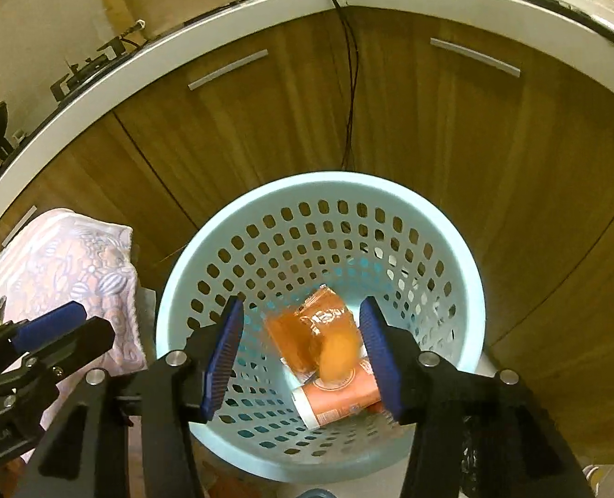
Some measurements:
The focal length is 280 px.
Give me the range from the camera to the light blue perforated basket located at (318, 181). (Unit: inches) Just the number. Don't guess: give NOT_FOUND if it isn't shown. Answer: 10.8
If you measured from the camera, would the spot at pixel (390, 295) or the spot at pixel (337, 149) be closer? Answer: spot at pixel (390, 295)
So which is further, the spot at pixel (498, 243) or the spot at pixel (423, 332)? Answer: spot at pixel (498, 243)
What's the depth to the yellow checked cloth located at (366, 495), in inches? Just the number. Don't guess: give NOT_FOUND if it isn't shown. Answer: NOT_FOUND
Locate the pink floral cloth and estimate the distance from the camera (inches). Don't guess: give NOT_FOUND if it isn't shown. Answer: (65, 269), 9.0 inches
